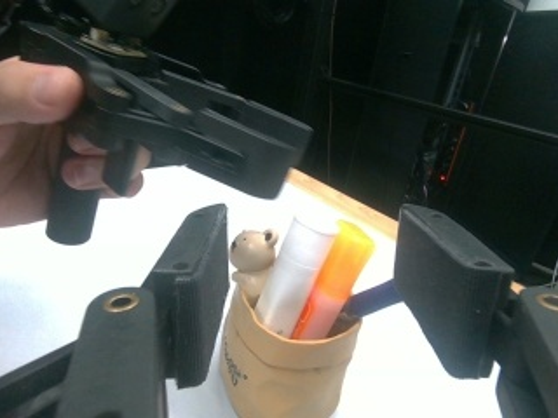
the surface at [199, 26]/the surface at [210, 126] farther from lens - The surface at [199, 26].
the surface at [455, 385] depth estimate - 27.1 cm.
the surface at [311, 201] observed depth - 54.4 cm.
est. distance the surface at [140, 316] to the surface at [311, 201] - 48.9 cm.
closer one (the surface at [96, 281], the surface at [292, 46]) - The surface at [96, 281].
